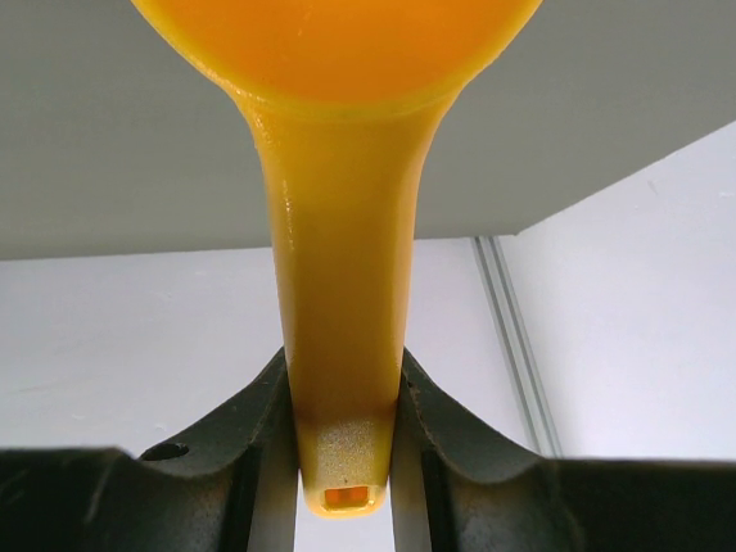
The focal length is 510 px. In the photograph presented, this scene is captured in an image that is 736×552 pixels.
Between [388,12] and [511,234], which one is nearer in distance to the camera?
[388,12]

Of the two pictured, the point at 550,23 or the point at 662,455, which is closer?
the point at 550,23

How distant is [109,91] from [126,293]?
301mm

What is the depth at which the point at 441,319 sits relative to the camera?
2.319ft

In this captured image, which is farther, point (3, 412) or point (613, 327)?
point (613, 327)

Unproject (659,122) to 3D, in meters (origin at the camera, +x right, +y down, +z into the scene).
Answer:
(0.274, -0.144, 0.473)

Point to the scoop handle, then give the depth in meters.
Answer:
(341, 262), 0.086 meters

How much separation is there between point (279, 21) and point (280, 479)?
0.069 metres

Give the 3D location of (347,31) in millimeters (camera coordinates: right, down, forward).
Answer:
(-3, -31, 63)

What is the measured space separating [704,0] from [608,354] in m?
0.452

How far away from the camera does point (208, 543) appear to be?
0.054m

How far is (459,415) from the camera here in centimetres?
9.0

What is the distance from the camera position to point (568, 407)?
71.0 cm

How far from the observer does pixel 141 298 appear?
1.701 ft

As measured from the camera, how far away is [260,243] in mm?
535

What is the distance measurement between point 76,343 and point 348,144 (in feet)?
1.641

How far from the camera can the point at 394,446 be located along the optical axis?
0.099m

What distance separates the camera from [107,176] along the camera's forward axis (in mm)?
337
